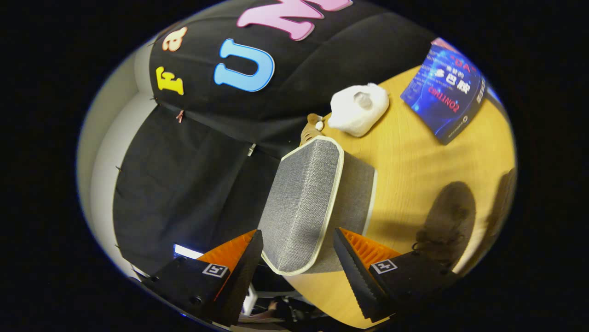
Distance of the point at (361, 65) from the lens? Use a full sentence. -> Measured from the camera, the point at (361, 65) is 14.6 inches away.
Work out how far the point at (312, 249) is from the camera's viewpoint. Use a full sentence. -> The point at (312, 249) appears at a camera distance of 8.1 inches.
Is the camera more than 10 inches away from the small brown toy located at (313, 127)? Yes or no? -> Yes
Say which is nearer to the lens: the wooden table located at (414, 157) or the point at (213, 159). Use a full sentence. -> Checking the wooden table located at (414, 157) against the point at (213, 159), the one with less depth is the wooden table located at (414, 157).
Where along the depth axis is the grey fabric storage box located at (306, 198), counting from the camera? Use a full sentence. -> The range from the camera to the grey fabric storage box located at (306, 198) is 8.7 inches.
